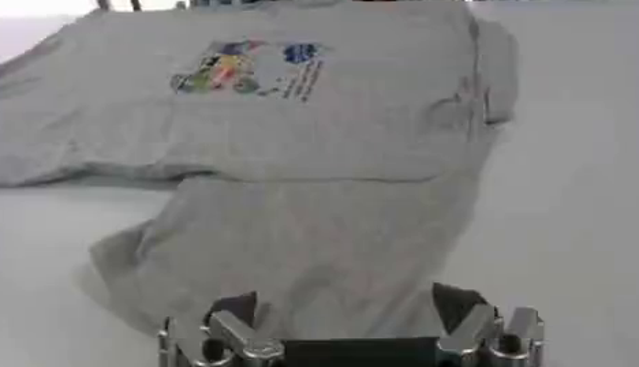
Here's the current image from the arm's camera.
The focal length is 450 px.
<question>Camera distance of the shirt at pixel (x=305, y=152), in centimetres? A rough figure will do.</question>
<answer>34 cm</answer>
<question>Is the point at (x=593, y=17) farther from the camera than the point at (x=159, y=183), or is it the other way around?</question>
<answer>the point at (x=593, y=17)</answer>
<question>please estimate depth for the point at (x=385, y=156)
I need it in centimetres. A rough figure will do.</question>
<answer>33 cm</answer>
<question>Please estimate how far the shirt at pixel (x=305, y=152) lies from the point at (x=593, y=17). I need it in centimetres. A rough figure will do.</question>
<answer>40 cm</answer>
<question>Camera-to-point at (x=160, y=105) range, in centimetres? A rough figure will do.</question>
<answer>43 cm</answer>
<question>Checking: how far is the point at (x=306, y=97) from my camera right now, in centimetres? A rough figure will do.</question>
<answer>42 cm</answer>
